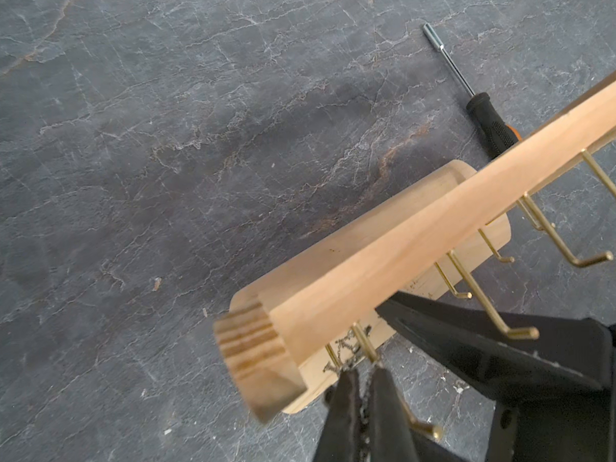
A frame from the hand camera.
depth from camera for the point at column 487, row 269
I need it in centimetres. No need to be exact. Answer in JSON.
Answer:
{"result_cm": 29}
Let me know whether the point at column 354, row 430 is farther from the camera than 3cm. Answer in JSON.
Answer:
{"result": true}
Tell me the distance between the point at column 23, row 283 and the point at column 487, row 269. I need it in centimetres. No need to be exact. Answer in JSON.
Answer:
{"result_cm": 35}
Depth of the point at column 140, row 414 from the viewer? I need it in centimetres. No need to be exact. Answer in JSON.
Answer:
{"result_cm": 25}
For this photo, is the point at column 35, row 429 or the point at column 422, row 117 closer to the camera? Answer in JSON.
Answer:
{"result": "point at column 35, row 429"}
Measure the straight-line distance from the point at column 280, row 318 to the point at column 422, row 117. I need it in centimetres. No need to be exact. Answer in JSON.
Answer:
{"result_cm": 29}
